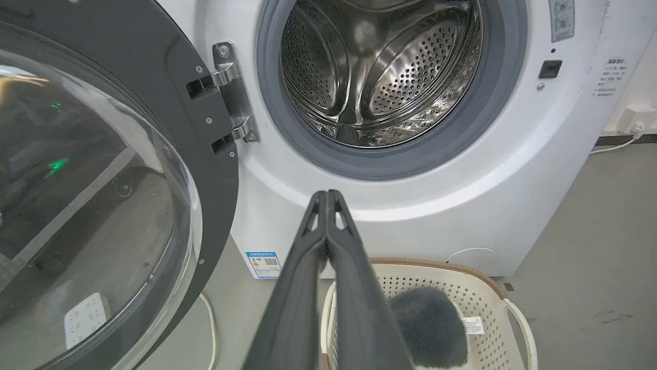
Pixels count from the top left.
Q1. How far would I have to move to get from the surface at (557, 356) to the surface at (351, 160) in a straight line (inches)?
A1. Approximately 21.8 inches.

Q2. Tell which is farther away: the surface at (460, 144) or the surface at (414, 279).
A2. The surface at (414, 279).

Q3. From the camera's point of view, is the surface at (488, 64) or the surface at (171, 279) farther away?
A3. The surface at (488, 64).

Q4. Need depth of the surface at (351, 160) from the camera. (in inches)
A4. Approximately 17.4 inches.

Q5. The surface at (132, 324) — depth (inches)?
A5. Approximately 10.4 inches.

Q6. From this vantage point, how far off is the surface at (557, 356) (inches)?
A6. Approximately 17.8 inches.

